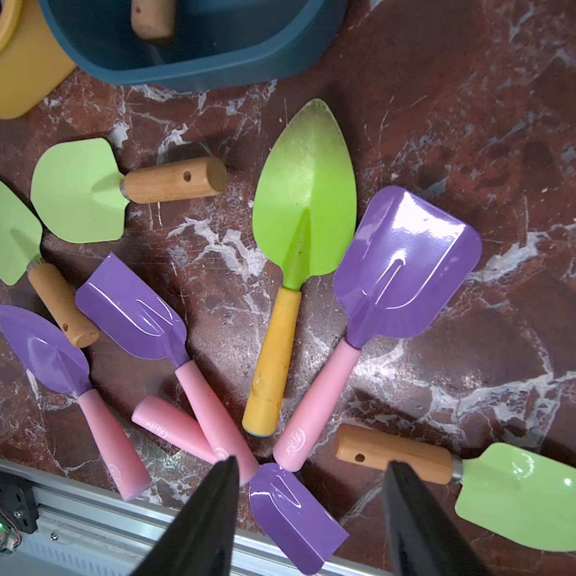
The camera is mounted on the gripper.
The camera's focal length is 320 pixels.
(1) How big is the gap between the gripper tips and the wooden handle at (x=193, y=178)? Measure in cm.
Solution: 17.5 centimeters
